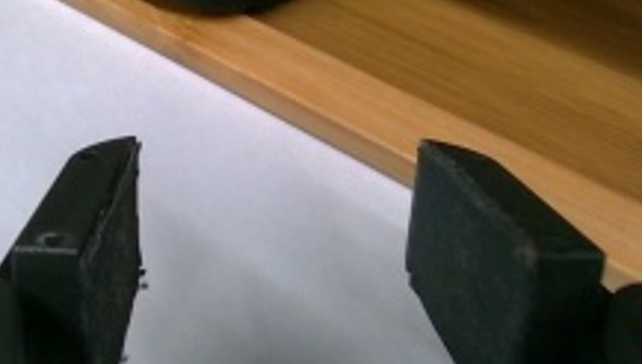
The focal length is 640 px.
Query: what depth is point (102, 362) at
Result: roughly 7.3 cm
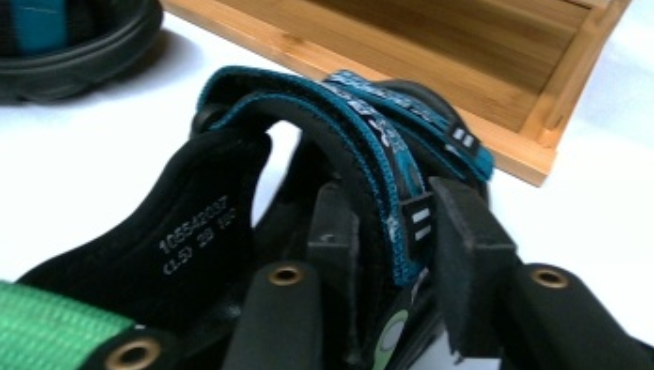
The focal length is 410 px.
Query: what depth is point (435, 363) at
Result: roughly 14.0 cm
